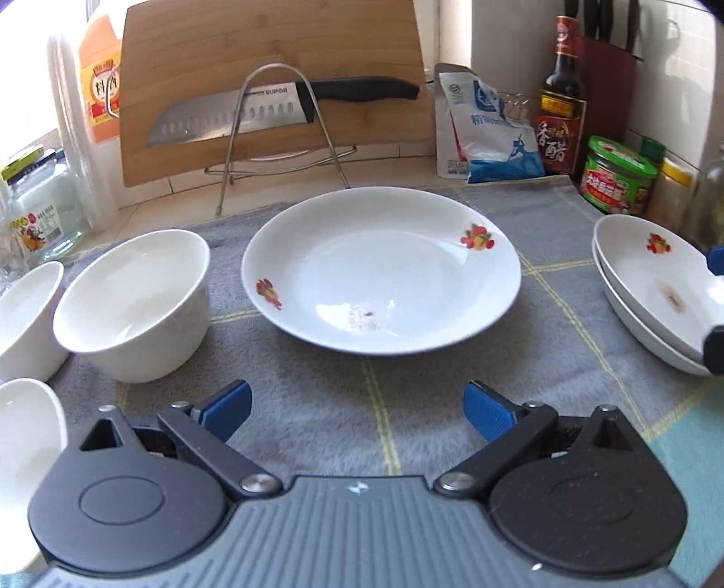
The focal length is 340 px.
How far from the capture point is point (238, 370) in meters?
0.181

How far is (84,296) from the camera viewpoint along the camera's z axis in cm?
16.9

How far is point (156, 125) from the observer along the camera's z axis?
0.277 meters

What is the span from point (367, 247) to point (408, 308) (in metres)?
0.070

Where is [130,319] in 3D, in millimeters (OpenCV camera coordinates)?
(-162, 11, 200)

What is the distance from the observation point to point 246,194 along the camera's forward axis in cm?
36.4

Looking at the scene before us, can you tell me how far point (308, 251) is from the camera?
0.250 meters

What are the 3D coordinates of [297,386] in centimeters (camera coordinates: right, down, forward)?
(-3.2, 4.4, 17.3)

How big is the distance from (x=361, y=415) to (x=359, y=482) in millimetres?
100

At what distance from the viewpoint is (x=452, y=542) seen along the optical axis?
0.044 meters

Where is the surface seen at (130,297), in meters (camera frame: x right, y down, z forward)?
(-0.161, -0.004, 0.199)

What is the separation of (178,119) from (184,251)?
0.640 ft

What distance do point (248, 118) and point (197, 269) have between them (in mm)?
197

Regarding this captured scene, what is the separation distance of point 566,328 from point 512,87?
408mm

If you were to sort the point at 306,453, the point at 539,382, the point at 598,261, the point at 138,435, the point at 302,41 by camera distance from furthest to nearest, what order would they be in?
the point at 302,41, the point at 598,261, the point at 539,382, the point at 306,453, the point at 138,435

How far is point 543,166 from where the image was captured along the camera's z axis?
15.01 inches

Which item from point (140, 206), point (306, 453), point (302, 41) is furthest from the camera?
point (140, 206)

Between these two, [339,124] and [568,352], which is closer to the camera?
[568,352]

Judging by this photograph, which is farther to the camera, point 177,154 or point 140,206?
point 140,206

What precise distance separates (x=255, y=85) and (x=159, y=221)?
0.188 meters

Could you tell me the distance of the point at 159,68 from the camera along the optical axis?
25.5 cm

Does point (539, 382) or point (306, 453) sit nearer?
point (306, 453)

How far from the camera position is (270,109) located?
294 millimetres
